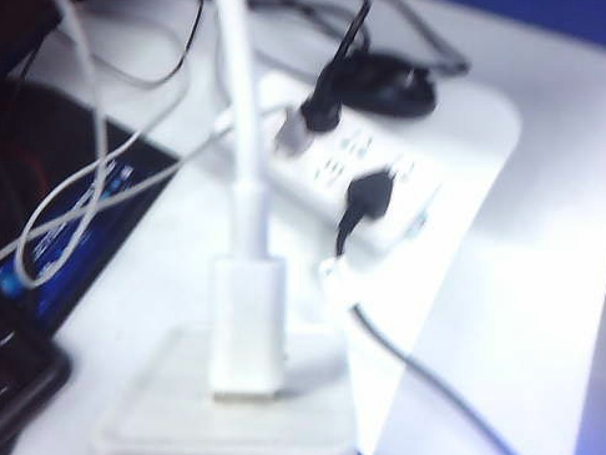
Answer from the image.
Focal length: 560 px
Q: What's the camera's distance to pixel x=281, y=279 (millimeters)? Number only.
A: 76
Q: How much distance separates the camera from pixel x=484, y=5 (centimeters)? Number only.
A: 69.5
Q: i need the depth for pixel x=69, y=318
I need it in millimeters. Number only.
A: 414
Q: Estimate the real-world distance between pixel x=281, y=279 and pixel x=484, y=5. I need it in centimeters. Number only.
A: 71.5
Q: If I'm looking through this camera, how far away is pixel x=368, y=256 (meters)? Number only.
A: 0.451
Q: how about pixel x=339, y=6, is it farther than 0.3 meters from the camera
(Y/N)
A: Y
